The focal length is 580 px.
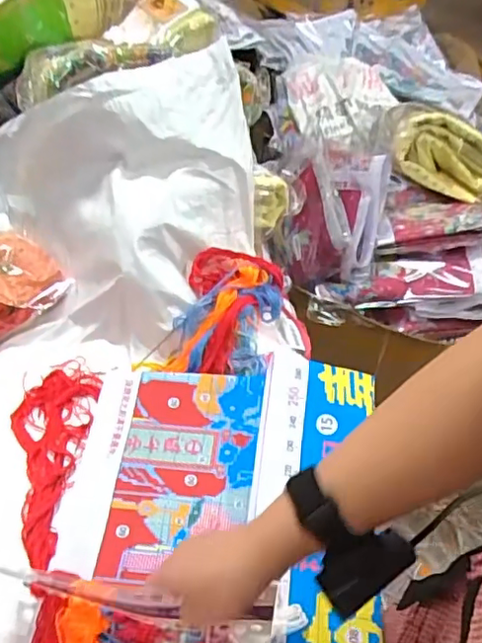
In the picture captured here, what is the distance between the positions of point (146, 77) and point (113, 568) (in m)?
0.538

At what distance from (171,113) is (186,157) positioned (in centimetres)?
5.3

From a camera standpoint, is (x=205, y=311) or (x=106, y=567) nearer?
(x=106, y=567)

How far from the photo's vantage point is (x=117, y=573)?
0.525m

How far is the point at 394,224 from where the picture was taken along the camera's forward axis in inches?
47.57

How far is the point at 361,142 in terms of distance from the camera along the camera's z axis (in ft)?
5.133

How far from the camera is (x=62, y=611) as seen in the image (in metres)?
0.472

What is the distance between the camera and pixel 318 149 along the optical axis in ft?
3.658

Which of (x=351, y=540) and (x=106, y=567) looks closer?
(x=351, y=540)

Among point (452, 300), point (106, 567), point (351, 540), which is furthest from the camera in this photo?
point (452, 300)

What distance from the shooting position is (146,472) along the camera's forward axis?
603mm

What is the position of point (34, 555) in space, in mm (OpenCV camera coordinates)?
(-201, 228, 533)

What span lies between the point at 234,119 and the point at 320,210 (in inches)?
17.44

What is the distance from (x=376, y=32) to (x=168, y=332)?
5.212 ft

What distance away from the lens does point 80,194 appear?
78.4cm

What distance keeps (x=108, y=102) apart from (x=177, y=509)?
46.2cm

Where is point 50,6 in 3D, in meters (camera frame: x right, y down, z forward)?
(-0.250, -0.404, 0.850)

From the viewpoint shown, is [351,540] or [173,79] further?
[173,79]

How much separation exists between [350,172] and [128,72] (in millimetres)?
531

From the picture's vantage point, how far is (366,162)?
3.663 feet

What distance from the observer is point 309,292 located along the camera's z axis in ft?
3.800

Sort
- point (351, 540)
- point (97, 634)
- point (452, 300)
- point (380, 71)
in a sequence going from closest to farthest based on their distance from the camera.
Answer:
point (351, 540), point (97, 634), point (452, 300), point (380, 71)

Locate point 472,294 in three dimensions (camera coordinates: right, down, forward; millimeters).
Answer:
(439, -43, 1101)
